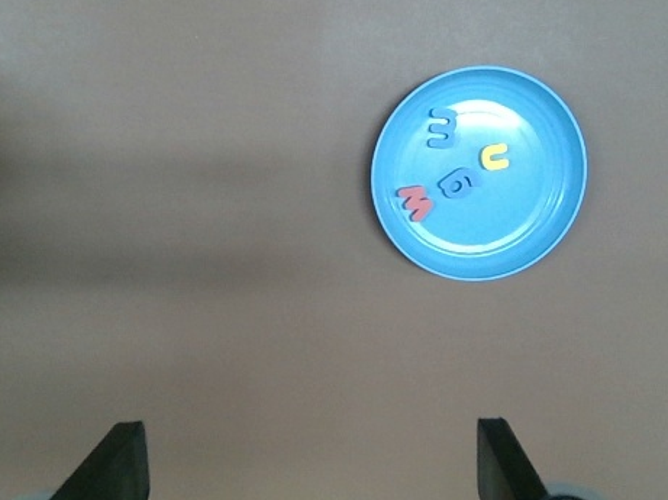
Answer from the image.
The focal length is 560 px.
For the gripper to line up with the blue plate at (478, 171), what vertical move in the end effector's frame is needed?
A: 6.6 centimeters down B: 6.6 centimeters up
B
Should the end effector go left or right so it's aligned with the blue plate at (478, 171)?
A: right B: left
A
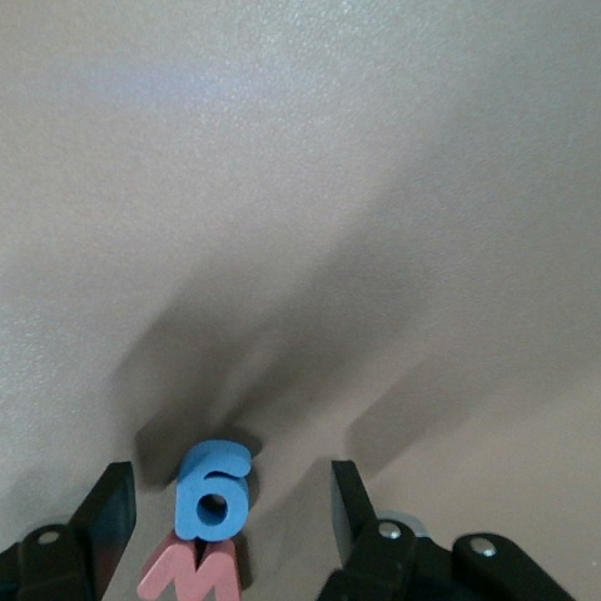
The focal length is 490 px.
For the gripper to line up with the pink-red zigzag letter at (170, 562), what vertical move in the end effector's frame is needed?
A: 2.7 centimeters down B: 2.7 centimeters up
A
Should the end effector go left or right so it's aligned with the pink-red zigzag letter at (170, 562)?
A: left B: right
A
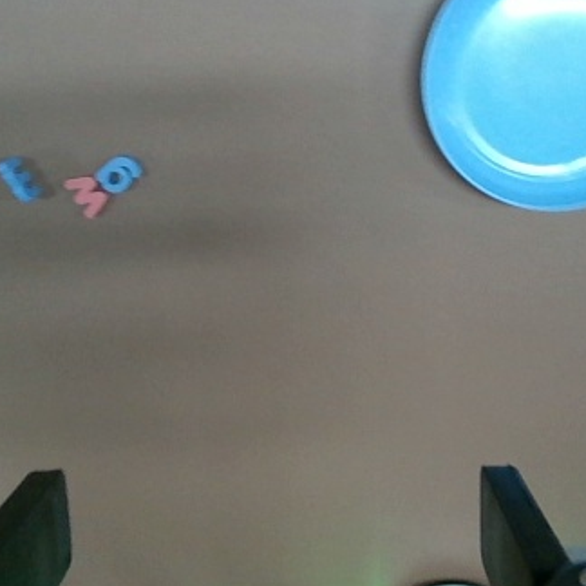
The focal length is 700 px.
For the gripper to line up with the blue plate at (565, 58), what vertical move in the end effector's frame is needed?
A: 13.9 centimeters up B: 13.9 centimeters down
A
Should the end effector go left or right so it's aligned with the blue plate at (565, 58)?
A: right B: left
A
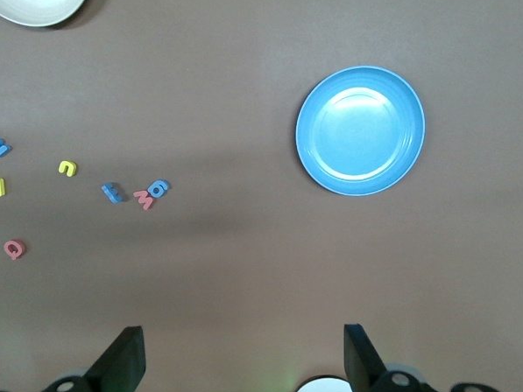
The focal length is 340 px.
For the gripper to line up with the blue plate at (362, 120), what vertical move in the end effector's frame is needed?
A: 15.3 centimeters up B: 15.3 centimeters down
A
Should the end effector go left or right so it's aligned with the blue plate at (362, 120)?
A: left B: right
B
